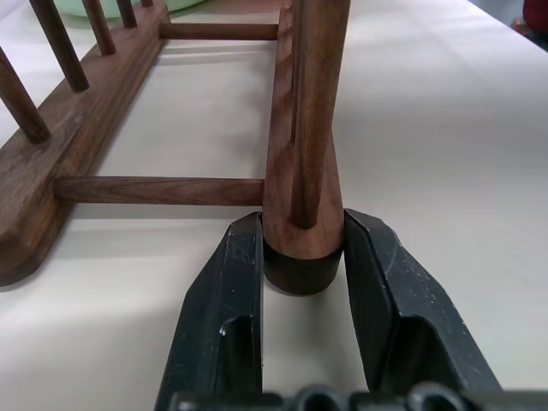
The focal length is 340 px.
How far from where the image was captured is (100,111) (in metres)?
0.140

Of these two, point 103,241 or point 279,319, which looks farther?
point 103,241

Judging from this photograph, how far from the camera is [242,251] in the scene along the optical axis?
0.240 feet

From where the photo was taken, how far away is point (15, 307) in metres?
0.103

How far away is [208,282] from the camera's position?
67 mm

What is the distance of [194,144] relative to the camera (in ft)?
0.518

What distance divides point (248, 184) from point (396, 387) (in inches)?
2.69

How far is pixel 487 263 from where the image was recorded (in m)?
0.108

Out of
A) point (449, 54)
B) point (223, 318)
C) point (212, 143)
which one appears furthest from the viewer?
point (449, 54)

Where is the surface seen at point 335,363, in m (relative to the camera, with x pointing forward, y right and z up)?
(0.089, 0.016, -0.042)

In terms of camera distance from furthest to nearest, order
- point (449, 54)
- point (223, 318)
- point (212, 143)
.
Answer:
point (449, 54)
point (212, 143)
point (223, 318)

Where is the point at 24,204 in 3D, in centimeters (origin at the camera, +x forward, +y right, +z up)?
(9.9, -7.4, 0.1)

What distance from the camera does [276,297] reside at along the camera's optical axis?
102mm

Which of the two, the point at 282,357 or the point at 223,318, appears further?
the point at 282,357

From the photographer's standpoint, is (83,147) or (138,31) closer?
(83,147)

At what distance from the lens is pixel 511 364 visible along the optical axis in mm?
88

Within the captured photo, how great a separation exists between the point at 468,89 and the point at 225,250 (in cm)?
17.9

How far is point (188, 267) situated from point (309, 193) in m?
0.052

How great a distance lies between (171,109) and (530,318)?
175mm

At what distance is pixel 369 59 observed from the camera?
0.709 feet

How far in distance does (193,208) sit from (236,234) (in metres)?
0.055

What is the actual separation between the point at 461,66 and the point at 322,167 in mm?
183

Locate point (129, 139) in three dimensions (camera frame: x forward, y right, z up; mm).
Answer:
(163, -70, 32)
